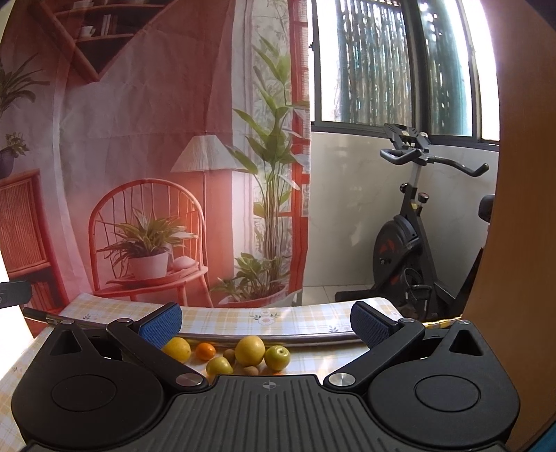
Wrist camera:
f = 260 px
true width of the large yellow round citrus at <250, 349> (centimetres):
5.5
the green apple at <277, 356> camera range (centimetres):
42.9
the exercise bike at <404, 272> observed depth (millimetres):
839
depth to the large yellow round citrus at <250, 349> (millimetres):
437
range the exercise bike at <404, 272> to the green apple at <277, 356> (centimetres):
63.7
